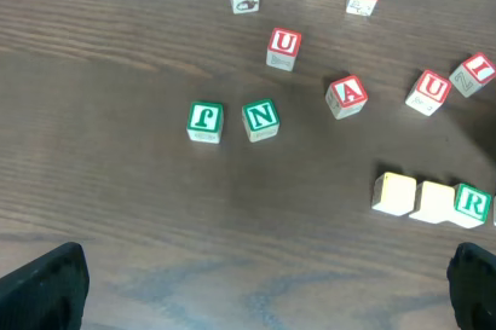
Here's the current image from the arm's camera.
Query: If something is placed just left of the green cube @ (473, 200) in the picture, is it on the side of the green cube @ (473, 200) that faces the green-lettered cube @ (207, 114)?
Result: Yes
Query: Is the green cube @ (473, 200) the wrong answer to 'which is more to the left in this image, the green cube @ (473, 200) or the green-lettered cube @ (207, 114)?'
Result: Yes
